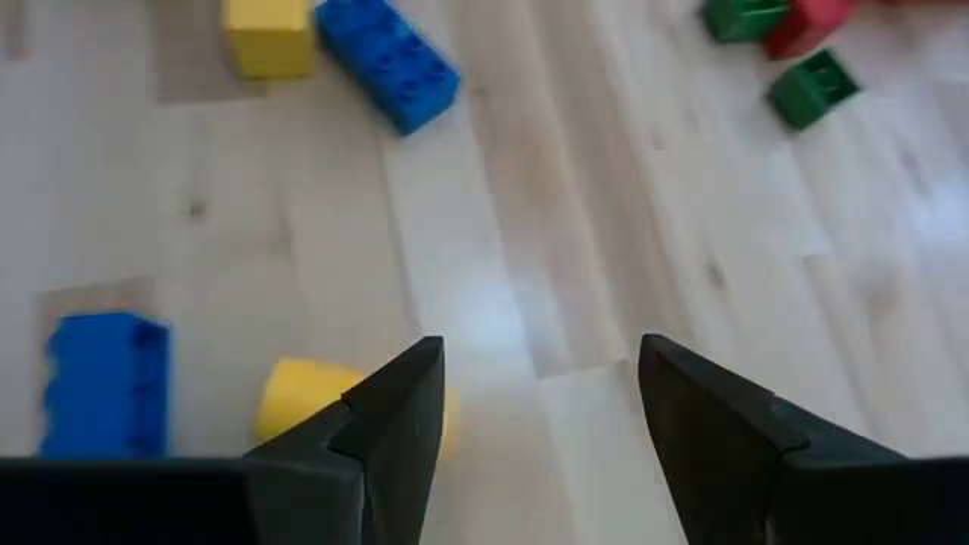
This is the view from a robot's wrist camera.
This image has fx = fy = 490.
In the wrist image, what vertical offset does the green block at (815,85) have from the end effector's pointing axis?
up: 59 millimetres
With depth held fixed, what translation aligns the gripper with the blue block at (388,58)?
left: 56 millimetres and up: 69 millimetres
Does the green block at (815,85) lie on the left-hand or right-hand side of the gripper?
right
What three-part shift, in the hand's frame, reaches the red block at (798,23)?
right: 156 millimetres, up: 91 millimetres and forward: 202 millimetres
Along the direction of approach, how far does the green block at (815,85) lie ahead of the tips?
186 millimetres
How deep is the blue block at (388,58) relative to the fingertips, in the gripper's pointing direction?
134 millimetres
